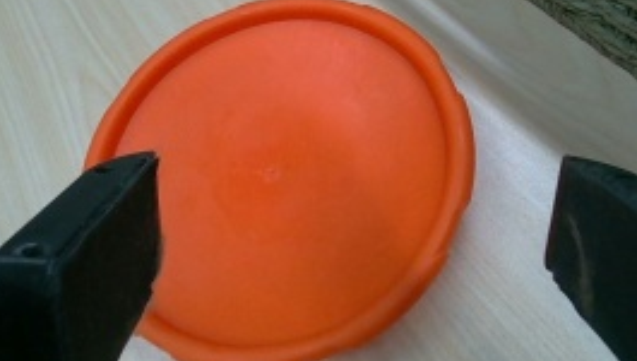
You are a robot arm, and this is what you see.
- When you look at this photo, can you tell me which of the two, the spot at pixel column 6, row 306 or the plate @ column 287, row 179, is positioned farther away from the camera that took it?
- The plate @ column 287, row 179
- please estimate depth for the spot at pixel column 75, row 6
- ~11.2 inches
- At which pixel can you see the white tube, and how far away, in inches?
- Can't see any white tube
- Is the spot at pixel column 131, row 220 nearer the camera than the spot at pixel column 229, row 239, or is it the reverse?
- The spot at pixel column 131, row 220
